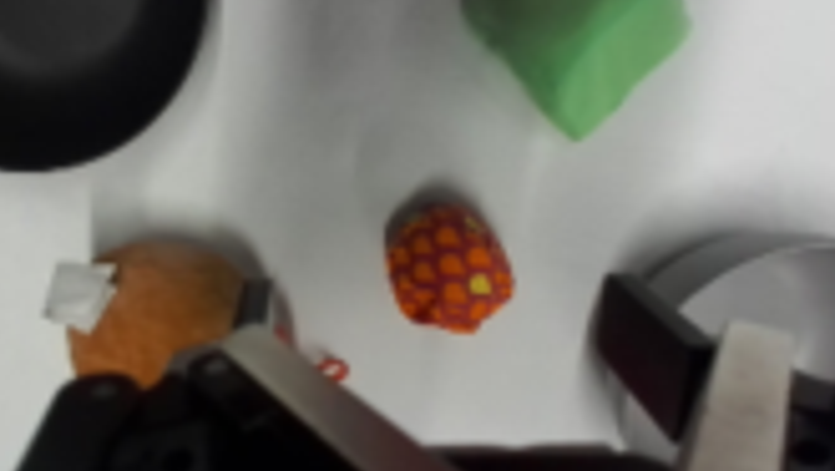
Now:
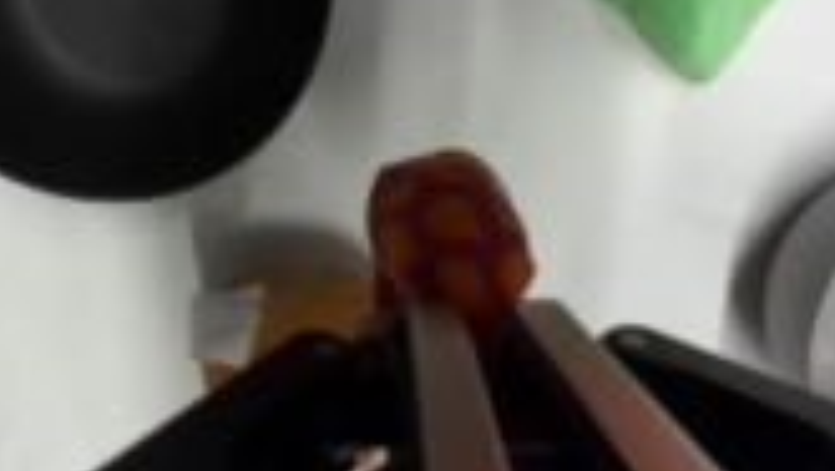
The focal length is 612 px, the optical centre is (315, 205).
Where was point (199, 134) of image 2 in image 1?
[93, 118]
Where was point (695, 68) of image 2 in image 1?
[566, 125]
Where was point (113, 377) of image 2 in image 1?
[7, 323]
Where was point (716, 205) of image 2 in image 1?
[582, 253]
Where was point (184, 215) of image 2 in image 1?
[85, 188]
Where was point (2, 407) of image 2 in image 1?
out of view
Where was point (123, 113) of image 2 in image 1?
[34, 89]
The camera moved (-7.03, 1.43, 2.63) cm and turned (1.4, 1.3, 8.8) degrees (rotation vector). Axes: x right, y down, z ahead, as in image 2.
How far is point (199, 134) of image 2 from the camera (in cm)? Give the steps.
In image 1: (93, 118)
Lens distortion: small
With the camera's turn undone = (93, 118) rotated by (-1.4, -1.3, -8.8) degrees = (68, 169)
Disparity in x = 68 - 199 = -131 px
Pixels from centre = 68 - 315 = -247 px
Depth = (focal length × move right - pixels from centre × move ahead) / disparity = (612 × (-7.03) - (-247) × 2.63) / (-131) = (-4302.36 - (-649.61)) / (-131) = -3652.75 / (-131) = 27.9 cm
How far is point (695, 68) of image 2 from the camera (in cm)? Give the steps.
In image 1: (566, 125)
Lens distortion: small
With the camera's turn undone = (566, 125) rotated by (-1.4, -1.3, -8.8) degrees = (535, 105)
Disparity in x = 535 - 695 = -160 px
Pixels from centre = 535 - 315 = 220 px
Depth = (focal length × move right - pixels from centre × move ahead) / disparity = (612 × (-7.03) - 220 × 2.63) / (-160) = (-4302.36 - 578.6) / (-160) = -4880.96 / (-160) = 30.5 cm
